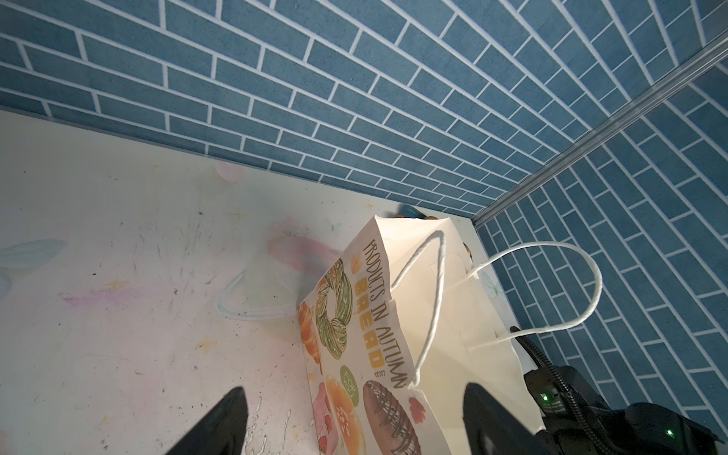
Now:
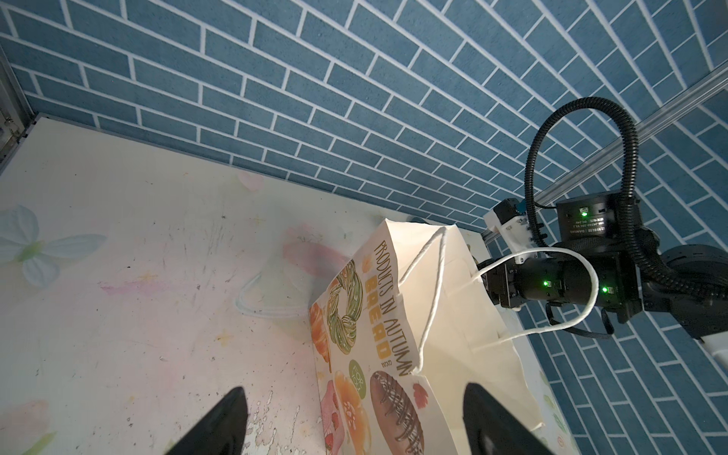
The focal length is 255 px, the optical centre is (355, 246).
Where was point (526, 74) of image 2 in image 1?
[519, 51]
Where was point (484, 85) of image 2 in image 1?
[475, 64]
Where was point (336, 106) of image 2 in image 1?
[318, 88]
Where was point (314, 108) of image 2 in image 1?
[294, 91]
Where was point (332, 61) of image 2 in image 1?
[312, 38]
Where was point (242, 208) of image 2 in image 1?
[221, 203]
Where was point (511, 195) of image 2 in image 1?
[501, 179]
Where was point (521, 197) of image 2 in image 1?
[511, 181]
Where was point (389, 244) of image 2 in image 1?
[379, 244]
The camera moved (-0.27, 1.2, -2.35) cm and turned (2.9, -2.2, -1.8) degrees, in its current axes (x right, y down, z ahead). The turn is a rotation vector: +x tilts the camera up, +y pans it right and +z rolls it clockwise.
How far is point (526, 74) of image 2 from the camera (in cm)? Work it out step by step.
Match in image 1: (519, 51)
Lens distortion: small, but non-square pixels can throw off triangulation
Estimated depth ≈ 49.9 cm
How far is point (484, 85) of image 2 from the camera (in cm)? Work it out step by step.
Match in image 1: (475, 64)
Lens distortion: small, but non-square pixels can throw off triangulation
Estimated depth ≈ 50.6 cm
